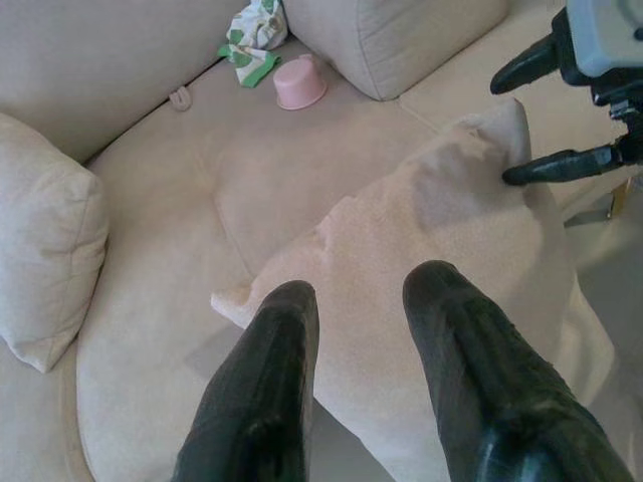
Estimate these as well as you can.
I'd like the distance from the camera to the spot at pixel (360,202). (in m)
0.31 m, roughly.
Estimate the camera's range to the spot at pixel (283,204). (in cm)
The spot at pixel (283,204) sits about 51 cm away.
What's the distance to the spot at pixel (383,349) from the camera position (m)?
Around 0.29 m.
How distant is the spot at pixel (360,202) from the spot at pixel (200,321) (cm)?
About 27 cm.
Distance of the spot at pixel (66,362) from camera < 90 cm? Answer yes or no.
Yes
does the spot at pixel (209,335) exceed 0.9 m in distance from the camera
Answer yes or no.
No
